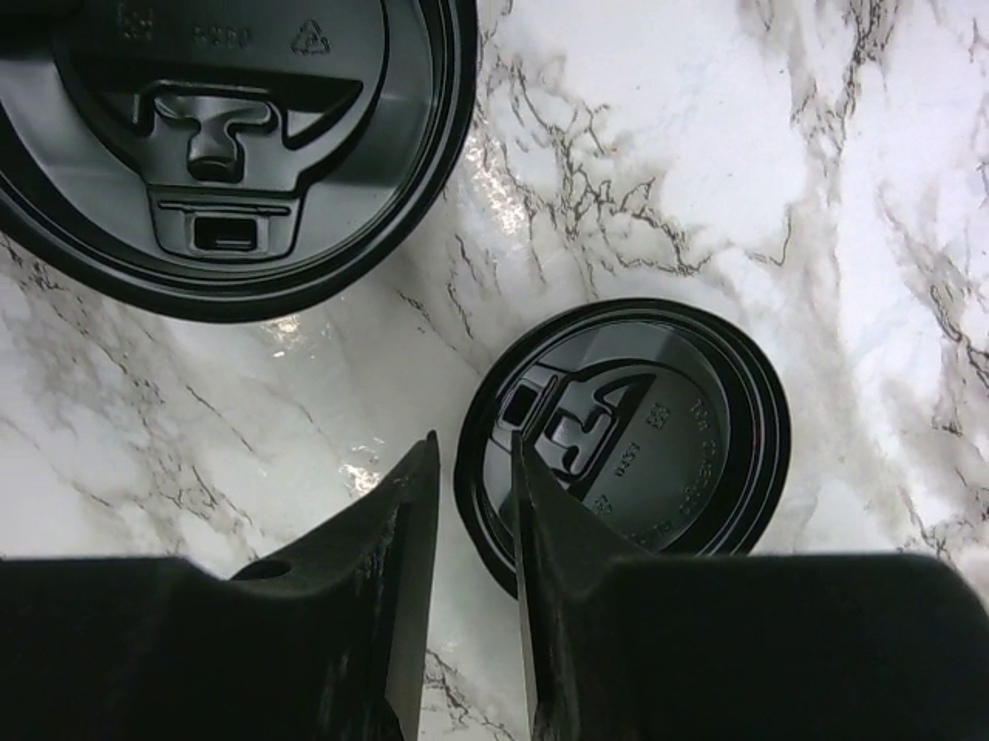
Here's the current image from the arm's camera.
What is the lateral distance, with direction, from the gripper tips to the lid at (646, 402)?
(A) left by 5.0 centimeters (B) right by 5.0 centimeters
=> (B) right by 5.0 centimeters
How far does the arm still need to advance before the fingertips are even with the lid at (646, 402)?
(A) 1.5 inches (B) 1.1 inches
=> (B) 1.1 inches
